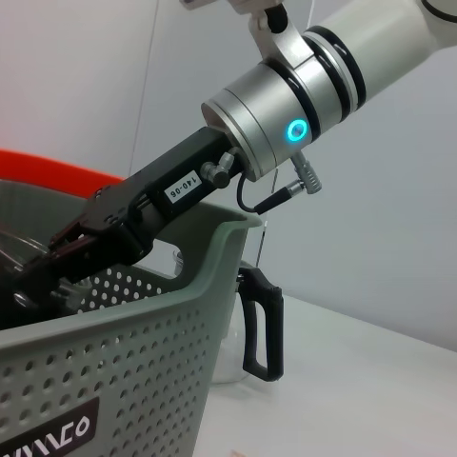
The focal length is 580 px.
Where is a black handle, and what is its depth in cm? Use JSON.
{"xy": [255, 289], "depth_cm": 55.5}
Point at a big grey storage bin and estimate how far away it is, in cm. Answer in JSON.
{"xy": [137, 351], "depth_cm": 28.6}
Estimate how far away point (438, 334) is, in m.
0.872
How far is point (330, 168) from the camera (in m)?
0.939
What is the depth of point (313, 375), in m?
0.650
